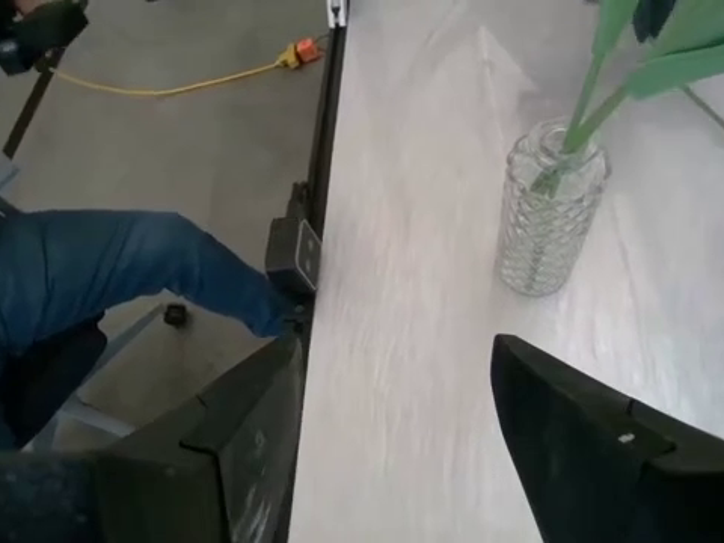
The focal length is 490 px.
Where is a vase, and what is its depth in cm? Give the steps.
Pixel: (555, 180)
Edge pixels: (502, 202), (594, 212)
Apparent size = √((594 - 502)² + (212 - 202)²) = 93 px
Actual size ≈ 5.2 cm
Distance = focal length · actual size / apparent size = 490 · 5.2 / 93 = 27.4 cm
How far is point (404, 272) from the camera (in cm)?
38.1
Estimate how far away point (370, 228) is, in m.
0.407
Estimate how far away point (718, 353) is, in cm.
31.0
